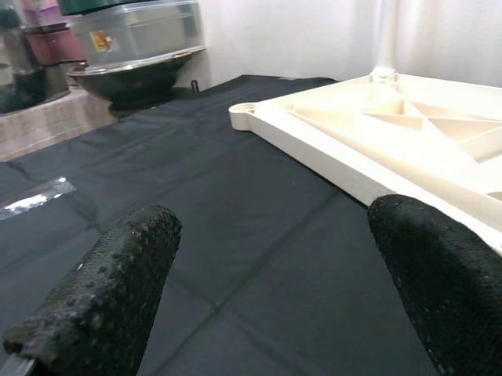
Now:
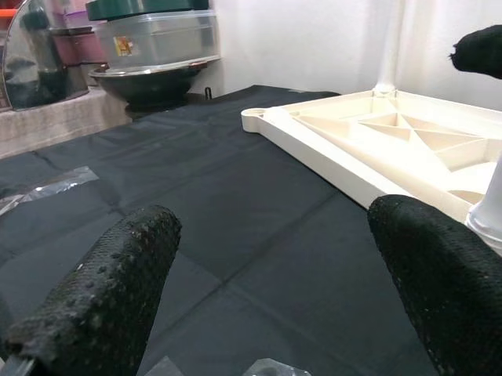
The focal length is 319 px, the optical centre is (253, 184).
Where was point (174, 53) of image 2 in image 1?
[156, 46]
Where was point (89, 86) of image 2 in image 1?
[70, 86]
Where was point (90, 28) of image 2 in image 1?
[64, 24]
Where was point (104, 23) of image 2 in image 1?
[79, 17]
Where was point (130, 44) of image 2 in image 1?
[108, 38]
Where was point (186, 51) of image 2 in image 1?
[168, 43]
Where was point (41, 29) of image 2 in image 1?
[12, 28]
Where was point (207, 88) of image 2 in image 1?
[193, 81]
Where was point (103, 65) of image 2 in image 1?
[82, 63]
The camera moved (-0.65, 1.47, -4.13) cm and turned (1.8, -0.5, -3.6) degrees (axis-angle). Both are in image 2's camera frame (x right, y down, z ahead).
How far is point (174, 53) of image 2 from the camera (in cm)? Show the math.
Match in image 1: (156, 46)
Lens distortion: small
Corrected for the turn = (156, 46) rotated by (-1.8, 0.5, 3.6) degrees = (169, 52)
Parallax in x = 169 - 174 = -5 px, too small to triangulate
Depth by eye ≈ 94.5 cm
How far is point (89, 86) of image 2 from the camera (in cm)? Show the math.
Match in image 1: (70, 86)
Lens distortion: small
Corrected for the turn = (70, 86) rotated by (-1.8, 0.5, 3.6) degrees = (82, 86)
Parallax in x = 82 - 89 = -7 px, too small to triangulate
Depth by eye ≈ 117.4 cm
